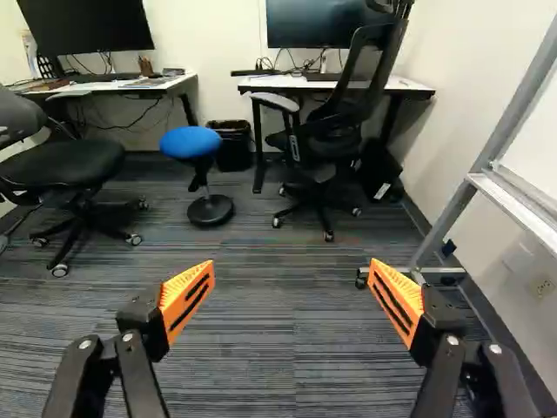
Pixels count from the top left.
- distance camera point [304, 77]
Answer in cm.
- About 144.6 centimetres.
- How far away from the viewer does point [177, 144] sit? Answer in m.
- 1.052 metres from the camera.
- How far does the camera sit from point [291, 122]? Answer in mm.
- Somewhere near 1010 millimetres.
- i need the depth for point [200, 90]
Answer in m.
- Close to 1.706 metres.
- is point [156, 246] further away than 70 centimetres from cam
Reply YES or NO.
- YES.
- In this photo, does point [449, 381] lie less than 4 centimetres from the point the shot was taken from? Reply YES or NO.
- NO.
